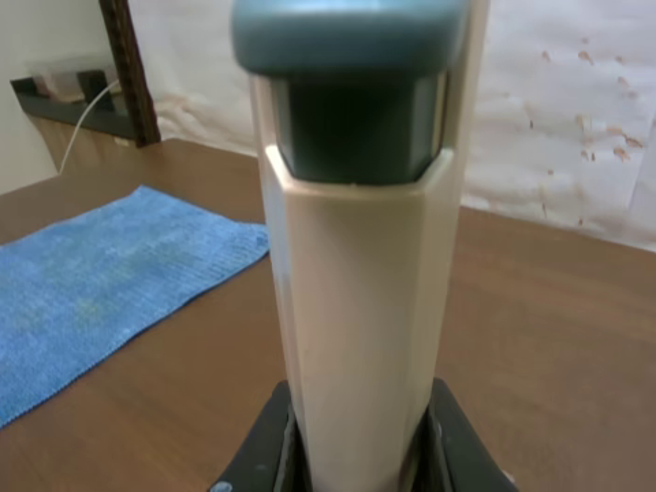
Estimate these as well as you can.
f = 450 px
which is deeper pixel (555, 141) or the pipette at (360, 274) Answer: Pixel (555, 141).
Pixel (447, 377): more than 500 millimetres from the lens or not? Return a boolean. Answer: False
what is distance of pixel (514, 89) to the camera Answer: 460 millimetres.
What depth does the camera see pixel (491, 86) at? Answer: 475 millimetres.
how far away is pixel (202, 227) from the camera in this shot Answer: 562 millimetres.
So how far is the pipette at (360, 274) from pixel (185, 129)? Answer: 913 millimetres.
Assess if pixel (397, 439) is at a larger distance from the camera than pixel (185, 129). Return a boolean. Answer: False
